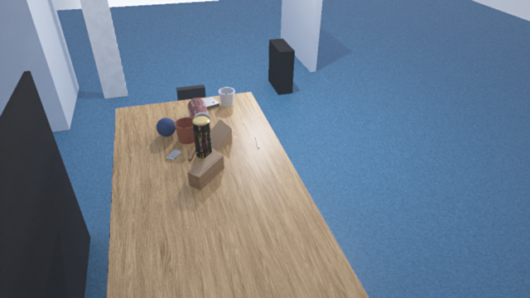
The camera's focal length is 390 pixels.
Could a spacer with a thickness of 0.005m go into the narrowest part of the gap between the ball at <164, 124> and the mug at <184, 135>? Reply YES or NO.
YES.
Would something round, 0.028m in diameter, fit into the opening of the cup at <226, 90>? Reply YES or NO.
YES.
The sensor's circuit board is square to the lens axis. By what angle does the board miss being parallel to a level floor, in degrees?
About 55°.
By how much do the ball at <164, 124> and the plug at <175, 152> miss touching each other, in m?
About 0.077m.
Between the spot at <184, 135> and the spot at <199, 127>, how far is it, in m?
About 0.136m.
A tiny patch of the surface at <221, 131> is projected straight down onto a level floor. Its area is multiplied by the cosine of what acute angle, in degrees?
About 40°.
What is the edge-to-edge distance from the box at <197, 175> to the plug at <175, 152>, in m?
About 0.122m.
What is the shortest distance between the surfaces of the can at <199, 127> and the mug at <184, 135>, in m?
About 0.052m.
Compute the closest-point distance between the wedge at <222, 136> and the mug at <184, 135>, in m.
About 0.023m.
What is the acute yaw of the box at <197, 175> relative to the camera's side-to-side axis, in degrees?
About 60°.
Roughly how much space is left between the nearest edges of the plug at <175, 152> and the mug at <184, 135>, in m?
About 0.047m.
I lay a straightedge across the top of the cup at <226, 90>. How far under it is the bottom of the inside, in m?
About 0.057m.
